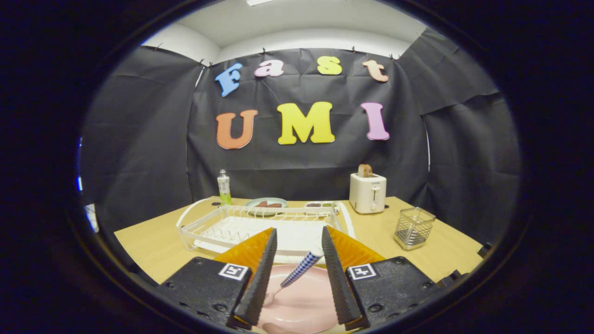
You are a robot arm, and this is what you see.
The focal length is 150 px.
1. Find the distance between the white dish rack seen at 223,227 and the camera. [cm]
~40 centimetres
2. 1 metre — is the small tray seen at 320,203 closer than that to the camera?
Yes
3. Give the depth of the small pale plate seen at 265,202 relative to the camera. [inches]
~27 inches
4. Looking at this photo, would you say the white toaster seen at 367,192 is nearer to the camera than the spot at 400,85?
Yes
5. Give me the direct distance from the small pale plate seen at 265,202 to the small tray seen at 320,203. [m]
~0.26 metres
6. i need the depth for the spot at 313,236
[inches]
~15 inches
